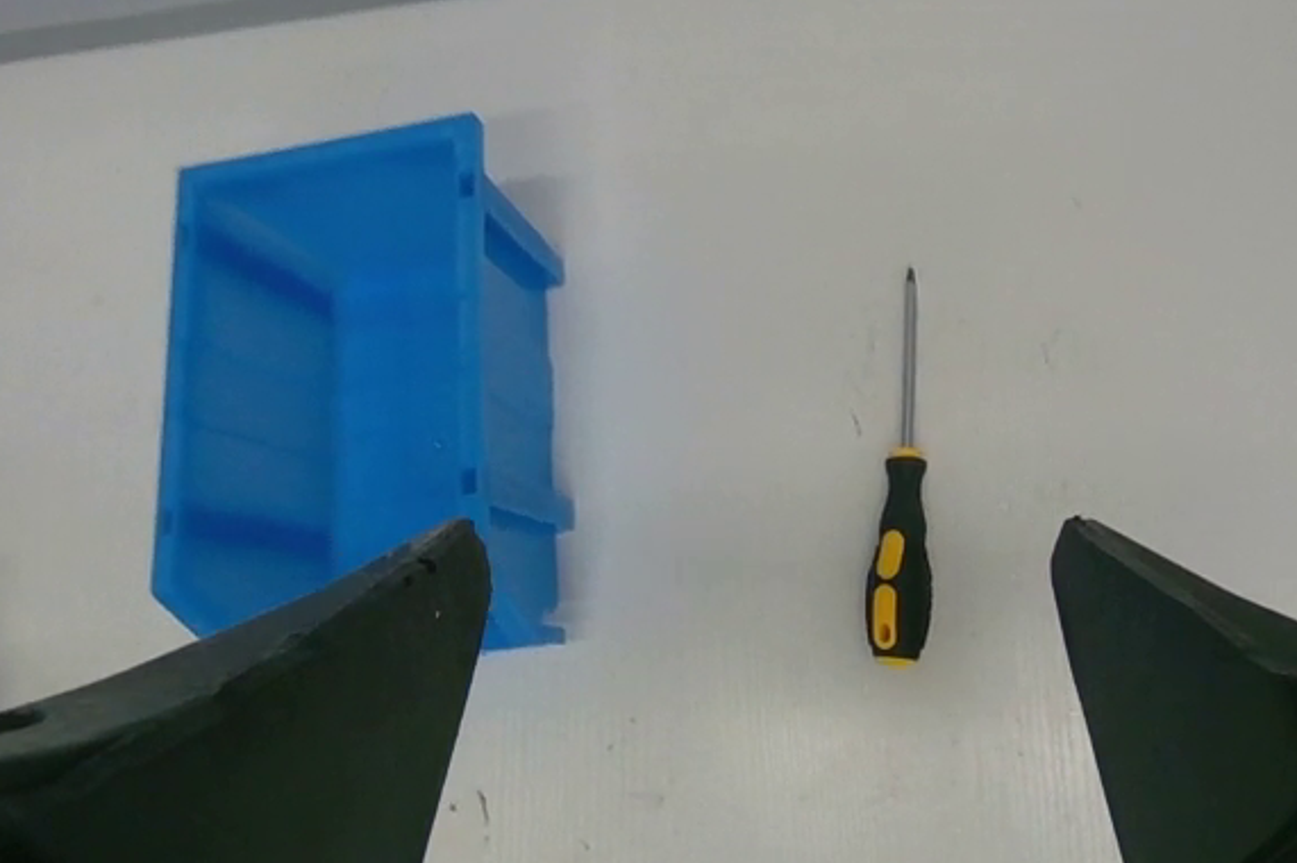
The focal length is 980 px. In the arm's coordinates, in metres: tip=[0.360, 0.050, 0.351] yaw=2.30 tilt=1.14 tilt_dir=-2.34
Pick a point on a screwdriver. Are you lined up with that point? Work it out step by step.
Screwdriver: pixel (902, 575)
Where the gripper would land if it went straight down: (881, 626)
Gap right in the image ≈ 0.011 m
Gap up in the image ≈ 0.023 m
Image right, in the arm's axes = (cos(yaw), sin(yaw)) = (cos(2.30), sin(2.30)) = (-0.666, 0.746)
Image up, in the arm's axes = (-sin(yaw), cos(yaw)) = (-0.746, -0.666)
Move = gap right * image right + gap up * image up = 0.011 * (-0.666, 0.746) + 0.023 * (-0.746, -0.666) = (-0.024, -0.007) m
Target = tip + move = (0.360, 0.050) + (-0.024, -0.007) = (0.336, 0.043) m
Distance to move = sqrt((-0.024)^2 + (-0.007)^2) = 0.025 m
Lined up (within 0.02 m)? 0.025 >= 0.02, so no
